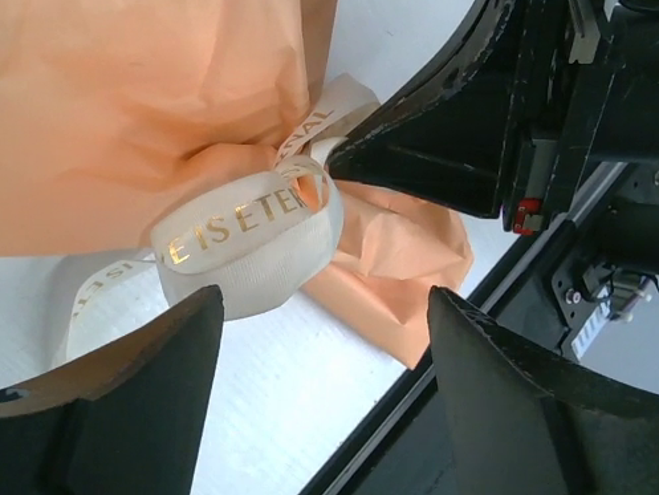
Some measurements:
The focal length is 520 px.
In terms of distance from the camera, does the spot at x=68, y=320 exceed the spot at x=638, y=72? Yes or no?
Yes
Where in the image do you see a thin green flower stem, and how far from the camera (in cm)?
This photo doesn't show any thin green flower stem.
How far into the scene is the paper at pixel x=101, y=70, counting from the camera in cm?
Approximately 18.3 centimetres
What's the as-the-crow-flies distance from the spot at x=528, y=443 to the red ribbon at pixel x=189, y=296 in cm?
I don't see any red ribbon in this image.
